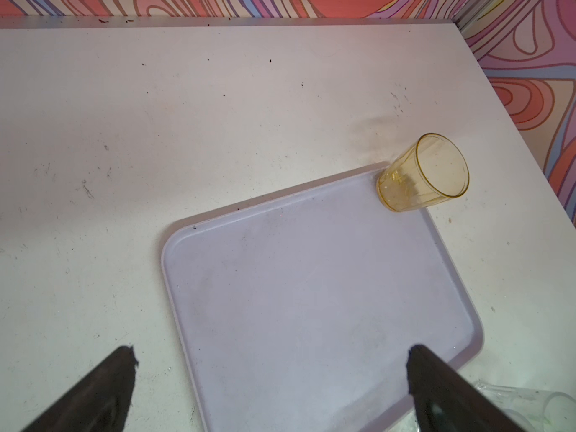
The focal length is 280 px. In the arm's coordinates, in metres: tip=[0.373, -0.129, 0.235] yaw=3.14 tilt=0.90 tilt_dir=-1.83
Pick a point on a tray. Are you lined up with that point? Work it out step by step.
Tray: at (314, 280)
Spot straight below the gripper: (201, 341)
Offset right in the picture ≈ 0.132 m
Offset up in the picture ≈ 0.061 m
Picture right, in the arm's axes = (cos(yaw), sin(yaw)) = (cos(3.14), sin(3.14)) = (-1.000, 0.002)
Picture up, in the arm's axes = (-sin(yaw), cos(yaw)) = (-0.002, -1.000)
Move = offset right * picture right + offset up * picture up = 0.132 * (-1.000, 0.002) + 0.061 * (-0.002, -1.000) = (-0.132, -0.061) m
New position = tip + move = (0.373, -0.129) + (-0.132, -0.061) = (0.241, -0.190) m
Length of the move = sqrt((-0.132)^2 + (-0.061)^2) = 0.145 m
Lined up (within 0.02 m)? 0.145 >= 0.02, so no
